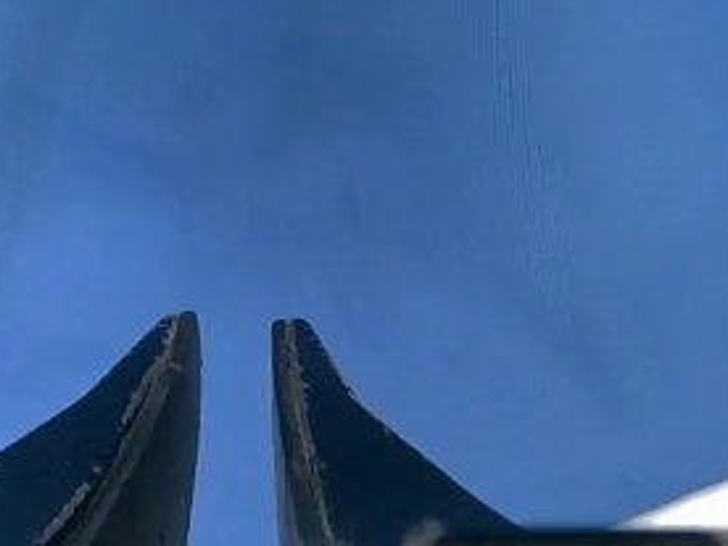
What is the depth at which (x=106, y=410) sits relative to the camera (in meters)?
0.103

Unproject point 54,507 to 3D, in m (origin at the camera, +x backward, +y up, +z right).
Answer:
(-0.079, -0.018, -0.024)

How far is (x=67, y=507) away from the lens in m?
0.079

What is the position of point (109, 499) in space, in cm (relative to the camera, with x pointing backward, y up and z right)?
(-8.1, -1.8, -2.0)

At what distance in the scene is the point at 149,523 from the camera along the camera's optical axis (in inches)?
3.80

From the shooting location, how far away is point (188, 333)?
0.447 feet

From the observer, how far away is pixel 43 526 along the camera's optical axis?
0.075 m

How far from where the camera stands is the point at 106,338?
23.0cm

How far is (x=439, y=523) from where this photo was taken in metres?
0.078

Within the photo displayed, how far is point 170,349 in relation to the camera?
126mm

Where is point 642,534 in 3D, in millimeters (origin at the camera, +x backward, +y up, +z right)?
(-35, -8, 9)

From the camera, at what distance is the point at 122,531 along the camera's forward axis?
0.082 metres
